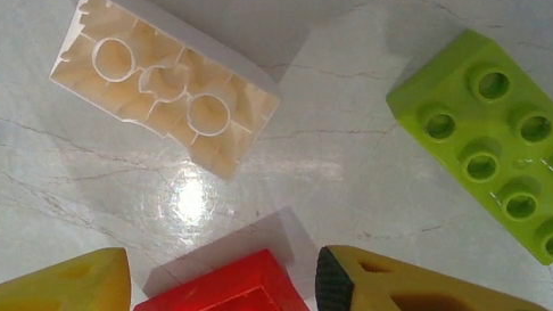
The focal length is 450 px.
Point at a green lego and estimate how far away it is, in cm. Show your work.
Position in the image: (470, 106)
Edge pixels: (466, 189), (552, 103)
Span in pixels = sqrt((552 - 466)**2 + (189 - 103)**2) = 122 px
Real span ~ 3.1 cm
Distance from the camera = focal length * real span / span in pixels = 450 * 3.1 / 122 = 11.4 cm
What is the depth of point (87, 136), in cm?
16.7
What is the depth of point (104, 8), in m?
0.127
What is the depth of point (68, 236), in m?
0.184
